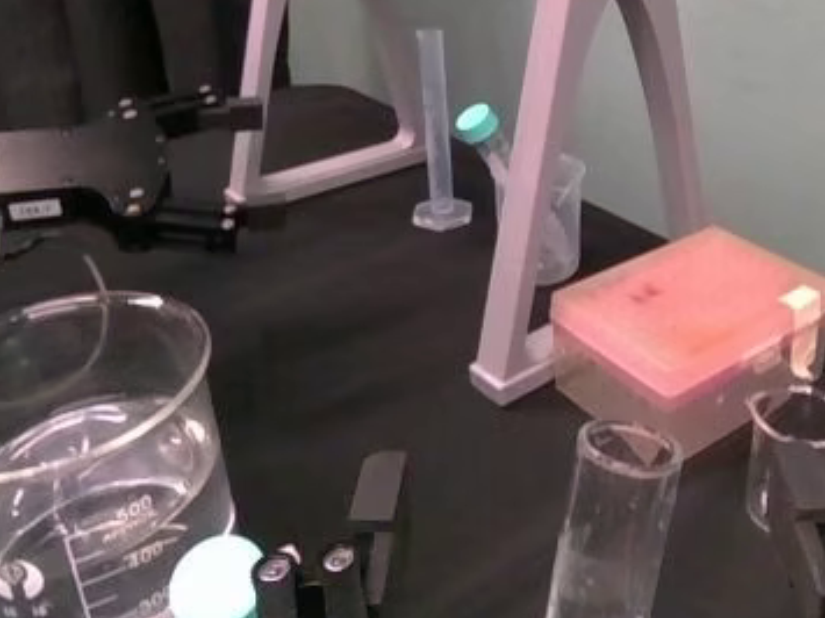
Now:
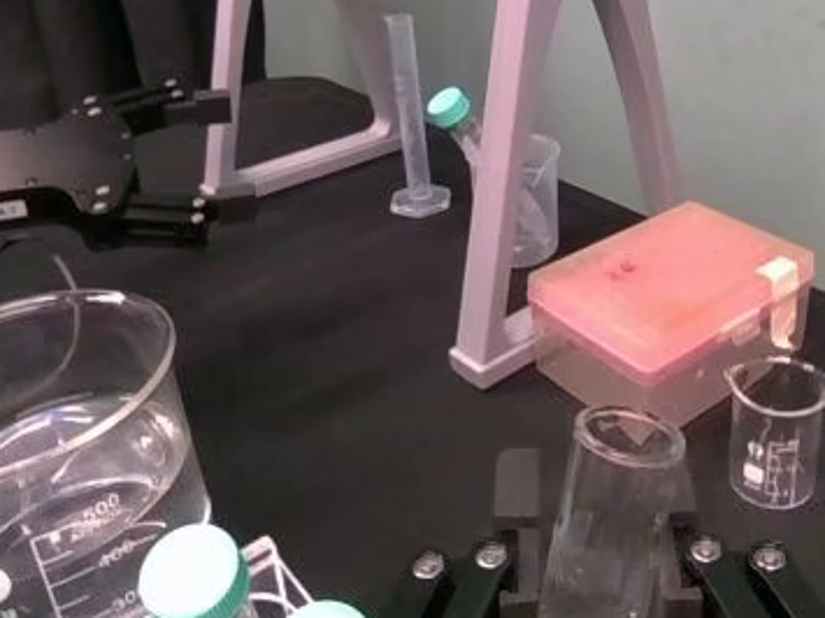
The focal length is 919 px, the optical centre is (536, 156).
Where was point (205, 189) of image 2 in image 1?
[232, 194]
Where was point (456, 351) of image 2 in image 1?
[476, 367]
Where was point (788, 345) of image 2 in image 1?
[808, 374]
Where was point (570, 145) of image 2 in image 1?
[595, 165]
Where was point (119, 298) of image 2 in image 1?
[157, 302]
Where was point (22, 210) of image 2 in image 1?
[56, 209]
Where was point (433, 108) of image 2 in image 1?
[461, 123]
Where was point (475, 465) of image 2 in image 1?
[492, 482]
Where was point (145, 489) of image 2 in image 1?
[173, 492]
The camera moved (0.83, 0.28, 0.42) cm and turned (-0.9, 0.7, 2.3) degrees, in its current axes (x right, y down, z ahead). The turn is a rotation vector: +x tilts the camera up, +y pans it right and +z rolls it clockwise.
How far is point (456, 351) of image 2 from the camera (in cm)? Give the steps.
In image 1: (476, 367)
Lens distortion: small
Without the rotation = (476, 367) rotated by (0.9, -0.7, -2.3) degrees = (473, 354)
Disparity in x = 473 - 456 = 17 px
Pixels from centre = 473 - 536 = -63 px
Depth = (focal length * move right - pixels from centre * move ahead) / disparity = (919 * 0.83 - (-63) * 0.42) / 17 = (762.77 - (-26.46)) / 17 = 789.23 / 17 = 46.4 cm
